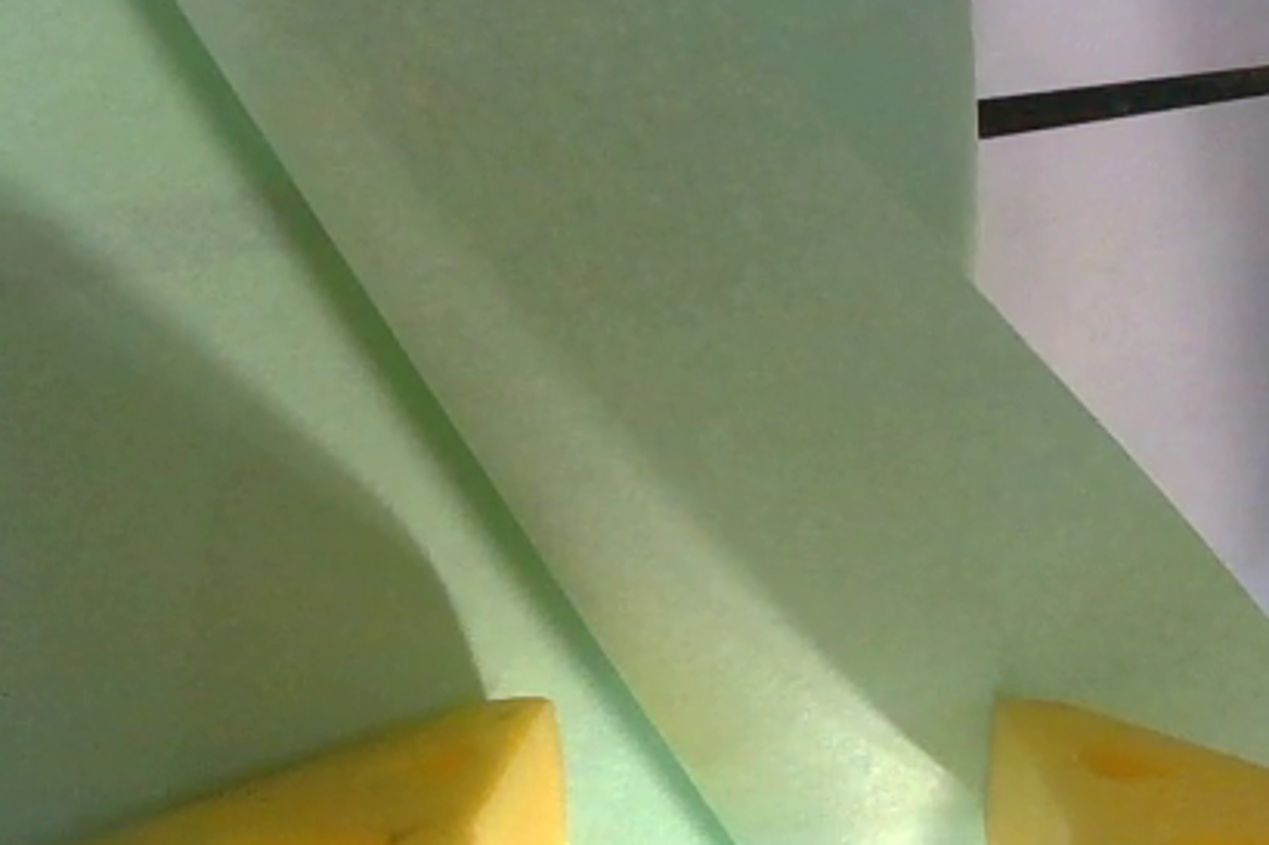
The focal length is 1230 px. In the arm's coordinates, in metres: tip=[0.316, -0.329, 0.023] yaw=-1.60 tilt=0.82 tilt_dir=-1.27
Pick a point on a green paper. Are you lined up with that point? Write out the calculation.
Green paper: pixel (834, 521)
Spot straight below the gripper: (728, 734)
Offset right in the picture: about 0.004 m
Offset up in the picture: about 0.019 m
Picture right, in the arm's axes = (cos(yaw), sin(yaw)) = (cos(-1.60), sin(-1.60)) = (-0.029, -1.000)
Picture up, in the arm's axes = (-sin(yaw), cos(yaw)) = (1.000, -0.029)
Move = offset right * picture right + offset up * picture up = 0.004 * (-0.029, -1.000) + 0.019 * (1.000, -0.029) = (0.019, -0.005) m
New position = tip + move = (0.316, -0.329) + (0.019, -0.005) = (0.335, -0.334) m
Distance to move = sqrt(0.019^2 + (-0.005)^2) = 0.01965 m
Lined up (within 0.02 m)? 0.01965 < 0.02, so yes
